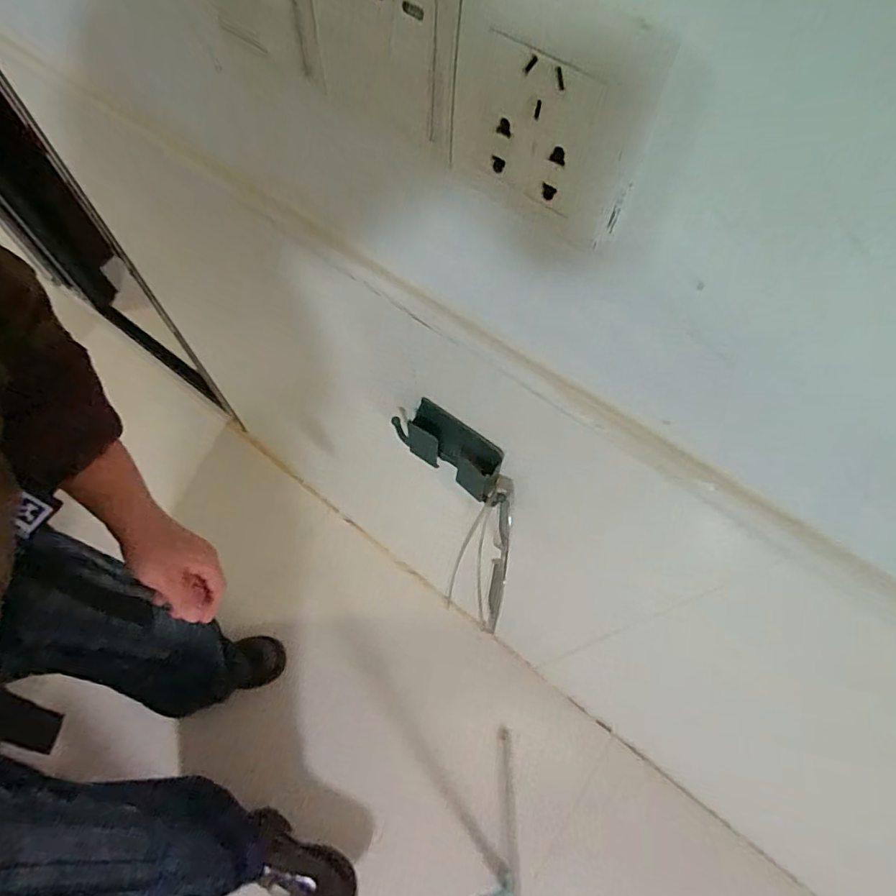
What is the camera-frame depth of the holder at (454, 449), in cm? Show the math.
Edges: (393, 416), (494, 490)
True size across the view ≈ 12.1 cm
Size in pixels = sqrt((494 - 393)^2 + (490 - 416)^2) = 125 px
Focal length ≈ 510 px
Depth = focal length * true size / size in pixels = 510 * 12.1 / 125 = 49.4 cm
